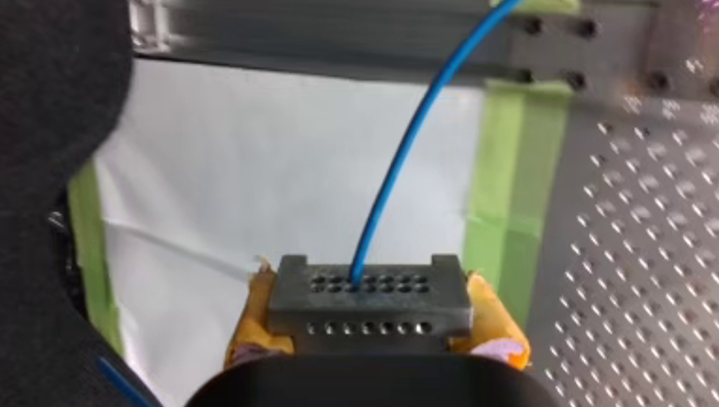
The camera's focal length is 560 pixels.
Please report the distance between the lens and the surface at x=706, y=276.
Its depth is about 33.5 cm.
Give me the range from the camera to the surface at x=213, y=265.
Maybe 52.5 cm.
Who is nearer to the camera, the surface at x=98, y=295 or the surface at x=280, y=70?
The surface at x=280, y=70 is nearer the lens.
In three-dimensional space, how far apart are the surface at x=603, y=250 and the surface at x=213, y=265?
Looks like 33.6 cm.
